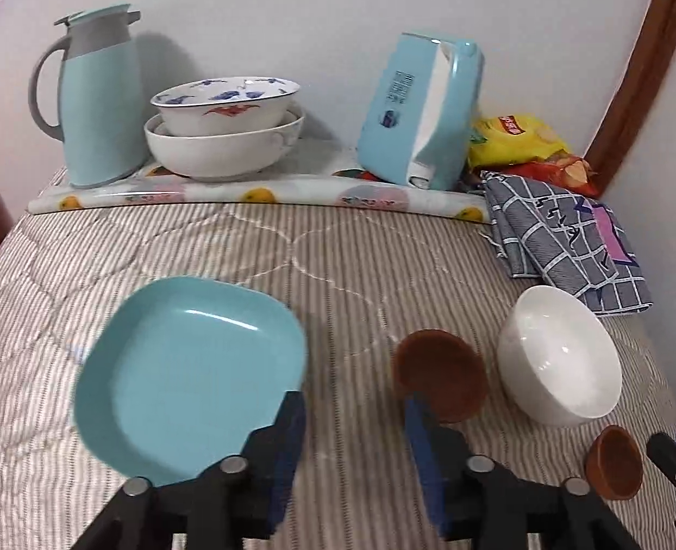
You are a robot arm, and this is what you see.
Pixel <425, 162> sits 0.361 m from the camera.
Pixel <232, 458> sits 0.074 m from the camera.
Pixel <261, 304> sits 0.219 m from the camera.
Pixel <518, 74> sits 0.429 m from the camera.
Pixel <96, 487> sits 0.143 m from the camera.
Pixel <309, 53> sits 0.406 m from the camera.
